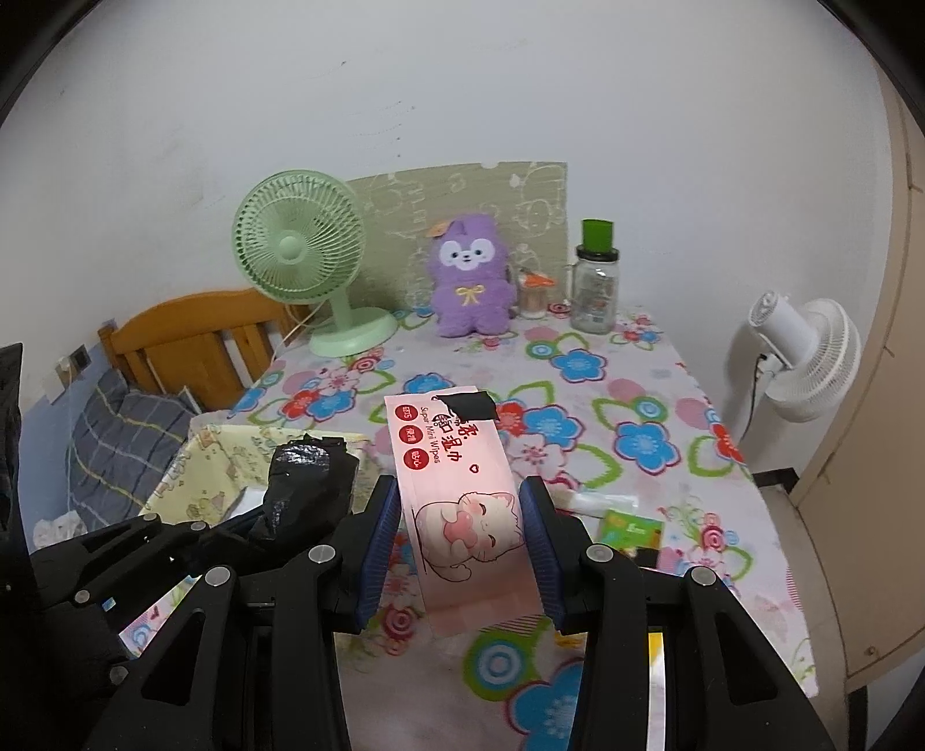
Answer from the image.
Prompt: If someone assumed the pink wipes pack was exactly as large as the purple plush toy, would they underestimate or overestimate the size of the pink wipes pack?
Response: Overestimate

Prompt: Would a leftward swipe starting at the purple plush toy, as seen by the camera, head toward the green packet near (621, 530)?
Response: No

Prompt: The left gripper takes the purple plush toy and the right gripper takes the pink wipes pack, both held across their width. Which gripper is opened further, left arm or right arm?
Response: Left arm

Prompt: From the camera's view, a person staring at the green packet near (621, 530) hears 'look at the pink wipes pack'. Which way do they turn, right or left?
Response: Left

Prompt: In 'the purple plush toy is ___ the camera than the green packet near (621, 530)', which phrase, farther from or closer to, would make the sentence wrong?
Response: Closer to

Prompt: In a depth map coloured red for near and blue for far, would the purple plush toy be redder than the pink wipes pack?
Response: No

